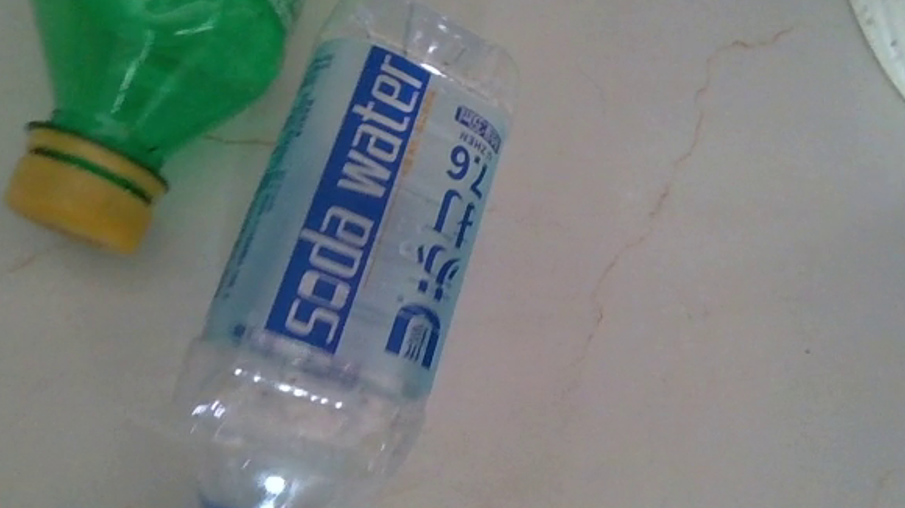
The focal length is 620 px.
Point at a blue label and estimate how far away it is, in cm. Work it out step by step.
Pixel: (339, 236)
Opposite edges: (316, 186), (386, 213)
Apparent size = √((386 − 316)² + (213 − 186)²) = 75 px
Actual size ≈ 1.7 cm
Distance from the camera = focal length × actual size ÷ apparent size = 620 × 1.7 ÷ 75 = 14.1 cm
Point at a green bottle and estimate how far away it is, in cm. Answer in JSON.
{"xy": [161, 44], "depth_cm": 13.6}
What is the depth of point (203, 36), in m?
0.138
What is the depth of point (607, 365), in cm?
22.6
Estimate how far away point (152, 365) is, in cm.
16.8
